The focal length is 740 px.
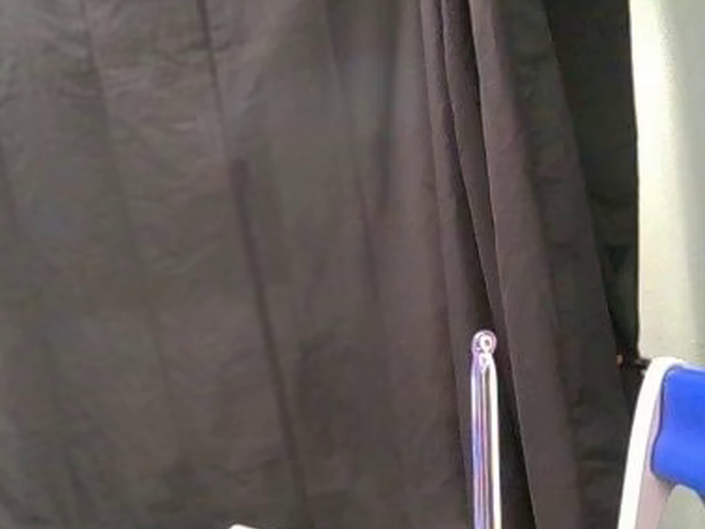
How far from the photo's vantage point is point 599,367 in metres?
0.850

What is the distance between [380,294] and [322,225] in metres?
0.142

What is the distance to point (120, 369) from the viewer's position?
123.2 centimetres

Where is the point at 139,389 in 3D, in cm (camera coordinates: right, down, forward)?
(-34.1, 20.4, 122.5)

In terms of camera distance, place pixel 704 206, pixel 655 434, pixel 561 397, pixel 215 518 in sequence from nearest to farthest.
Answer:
pixel 655 434 → pixel 561 397 → pixel 704 206 → pixel 215 518

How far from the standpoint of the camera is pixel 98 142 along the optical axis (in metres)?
1.255

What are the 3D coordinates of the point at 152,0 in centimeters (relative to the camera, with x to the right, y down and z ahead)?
(-31.2, -41.7, 124.9)

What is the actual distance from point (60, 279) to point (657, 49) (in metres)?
1.036

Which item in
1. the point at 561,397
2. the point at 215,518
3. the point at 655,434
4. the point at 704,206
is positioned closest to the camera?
the point at 655,434

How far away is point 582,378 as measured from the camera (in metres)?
0.843

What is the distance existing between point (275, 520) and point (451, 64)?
0.745m

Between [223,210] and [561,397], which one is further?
[223,210]

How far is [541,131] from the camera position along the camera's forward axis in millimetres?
876

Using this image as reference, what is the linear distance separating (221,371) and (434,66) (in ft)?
1.882

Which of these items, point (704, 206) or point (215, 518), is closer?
point (704, 206)

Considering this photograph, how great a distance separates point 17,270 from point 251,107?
0.468 meters

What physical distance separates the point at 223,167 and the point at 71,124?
0.855 ft

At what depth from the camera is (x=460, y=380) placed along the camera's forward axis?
1.020 metres

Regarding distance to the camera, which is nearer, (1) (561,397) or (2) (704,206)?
(1) (561,397)

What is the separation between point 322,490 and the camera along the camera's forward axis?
1.162 m

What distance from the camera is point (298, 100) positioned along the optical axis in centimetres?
119.6

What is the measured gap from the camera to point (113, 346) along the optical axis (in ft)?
4.054

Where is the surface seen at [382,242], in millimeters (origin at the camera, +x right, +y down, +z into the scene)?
(49, -34, 1160)
